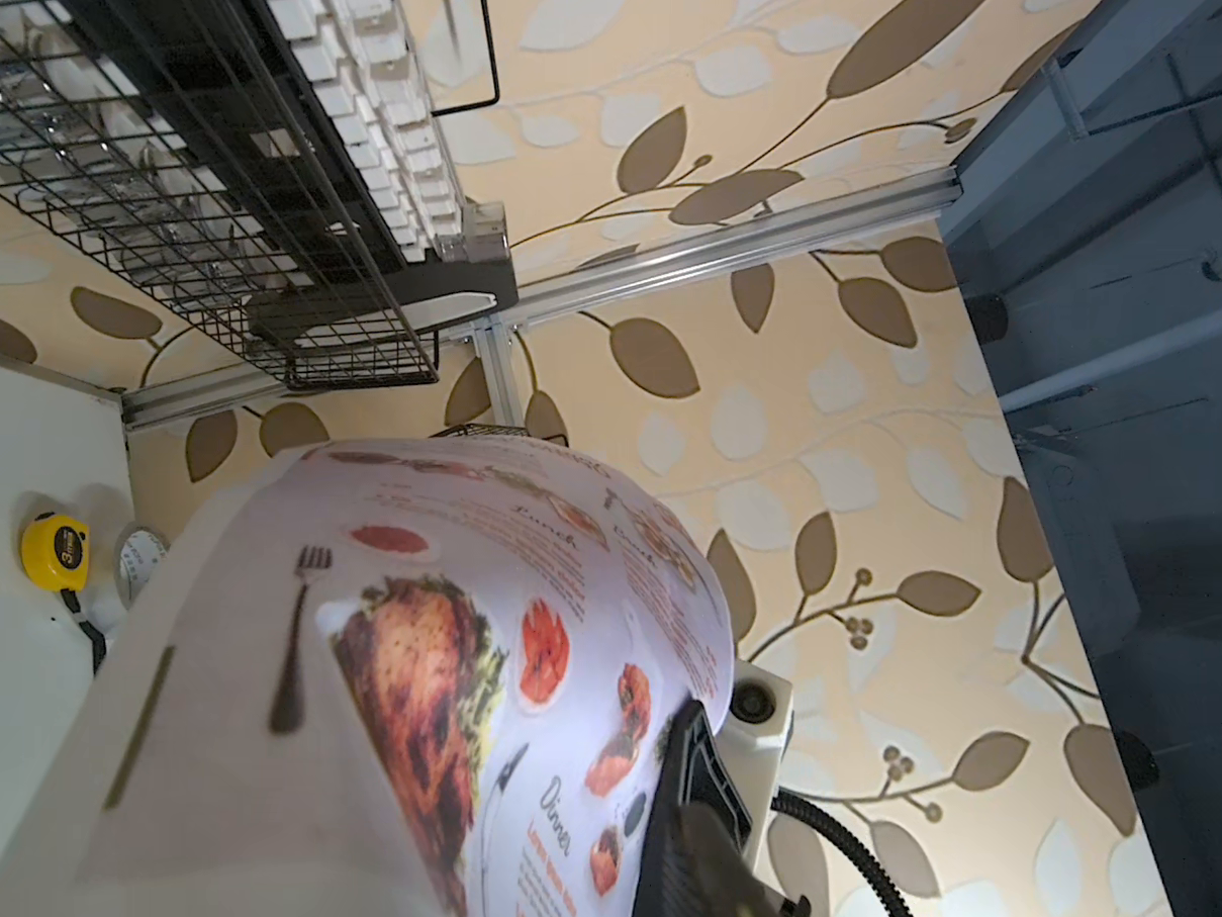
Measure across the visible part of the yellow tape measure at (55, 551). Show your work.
Real size ~ 6.2 cm
Edge pixels: (55, 513), (55, 592)
Size in the image = 592 - 513 = 79 px
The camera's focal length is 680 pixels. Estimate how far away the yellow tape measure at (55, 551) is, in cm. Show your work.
Depth = focal length * real size / size in the image = 680 * 6.2 / 79 = 53.4 cm
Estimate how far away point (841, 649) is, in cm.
71.6
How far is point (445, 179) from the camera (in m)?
0.241
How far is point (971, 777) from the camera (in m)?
0.691
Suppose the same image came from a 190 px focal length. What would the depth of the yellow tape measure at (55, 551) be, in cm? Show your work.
Depth = focal length * real size / size in the image = 190 * 6.2 / 79 = 14.9 cm
